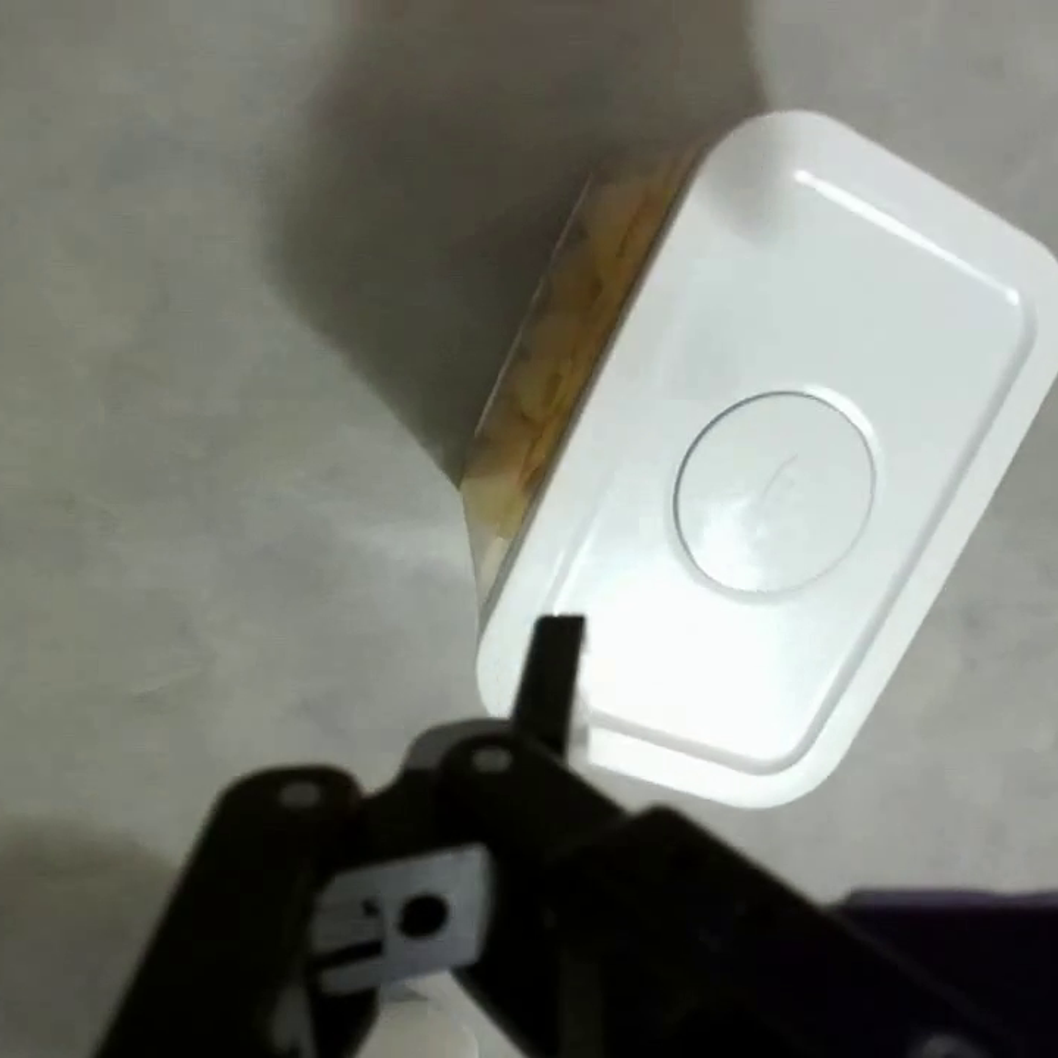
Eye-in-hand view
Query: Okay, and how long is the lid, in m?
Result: ~0.162 m
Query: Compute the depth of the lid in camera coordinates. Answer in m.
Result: ~0.251 m
